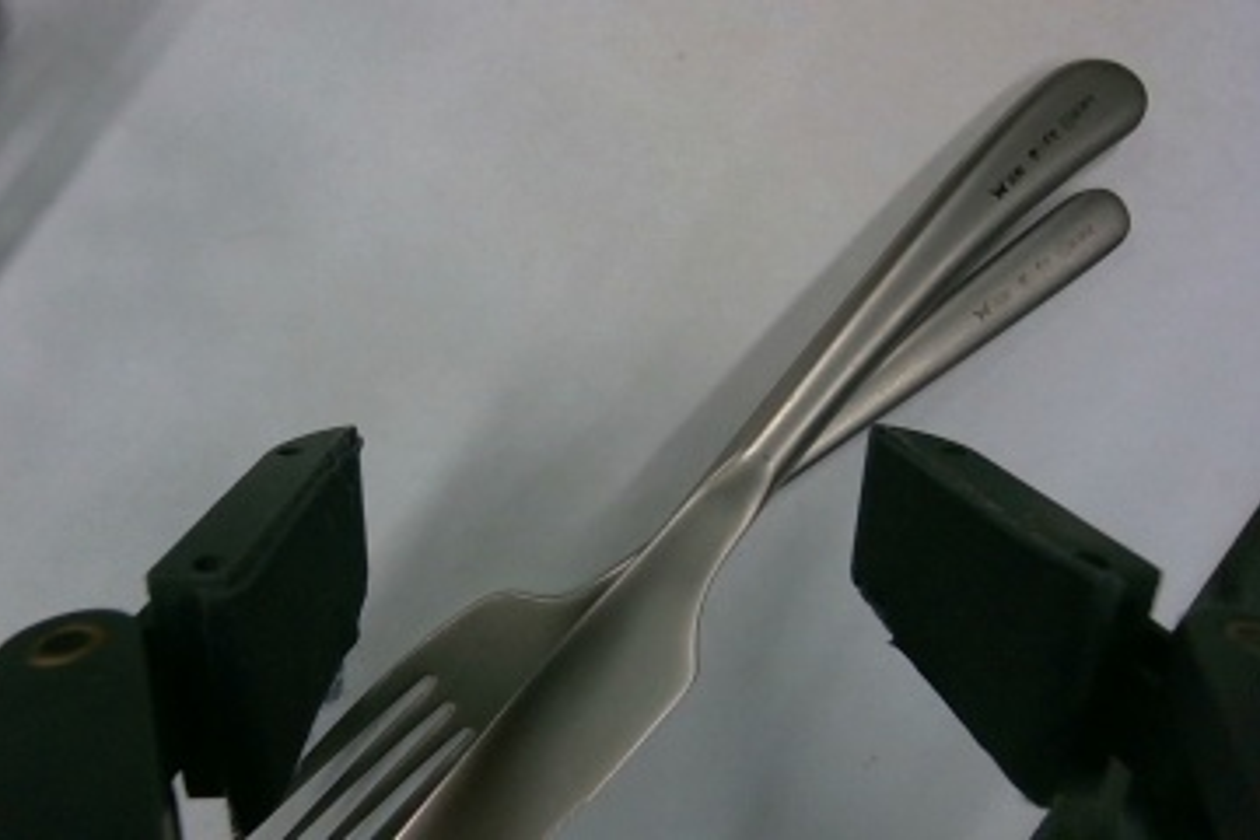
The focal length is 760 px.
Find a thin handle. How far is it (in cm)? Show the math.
Position in the image: (1079, 110)
Endpoints: (736, 458), (1123, 67)
Apparent size = sqrt((1123 - 736)**2 + (458 - 67)**2) = 550 px
Physical size ~ 10.3 cm
Distance = focal length * physical size / apparent size = 760 * 10.3 / 550 = 14.2 cm
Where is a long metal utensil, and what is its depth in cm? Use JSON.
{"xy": [540, 687], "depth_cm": 13.2}
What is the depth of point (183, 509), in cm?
13.5
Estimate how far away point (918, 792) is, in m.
0.144
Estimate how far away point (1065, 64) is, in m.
0.146
